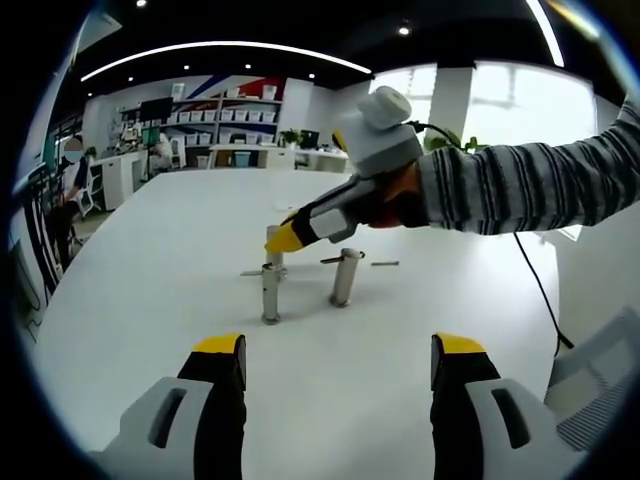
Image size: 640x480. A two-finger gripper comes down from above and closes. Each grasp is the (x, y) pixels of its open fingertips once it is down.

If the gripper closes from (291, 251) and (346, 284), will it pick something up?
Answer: No

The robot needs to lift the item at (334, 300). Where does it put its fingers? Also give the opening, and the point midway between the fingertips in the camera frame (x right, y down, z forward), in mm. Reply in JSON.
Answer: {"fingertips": [[327, 290], [358, 266]], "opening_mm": 62, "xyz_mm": [11, 34, 220]}

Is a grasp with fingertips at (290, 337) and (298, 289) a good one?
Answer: No

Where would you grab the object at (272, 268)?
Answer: [[240, 295], [300, 295]]

